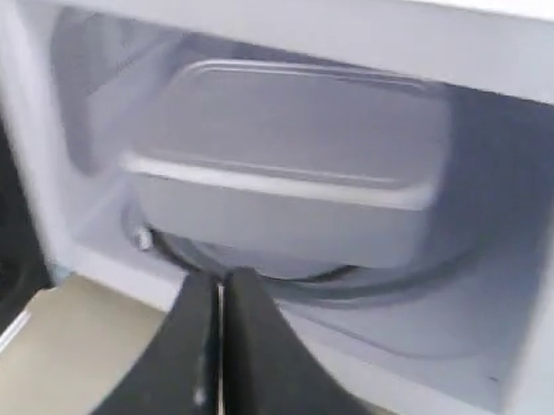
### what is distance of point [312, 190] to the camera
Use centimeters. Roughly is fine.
38 cm

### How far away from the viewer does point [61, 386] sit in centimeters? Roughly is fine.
41 cm

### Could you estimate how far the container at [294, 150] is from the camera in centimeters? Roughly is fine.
40 cm

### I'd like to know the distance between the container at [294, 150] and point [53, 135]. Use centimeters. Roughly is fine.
15 cm

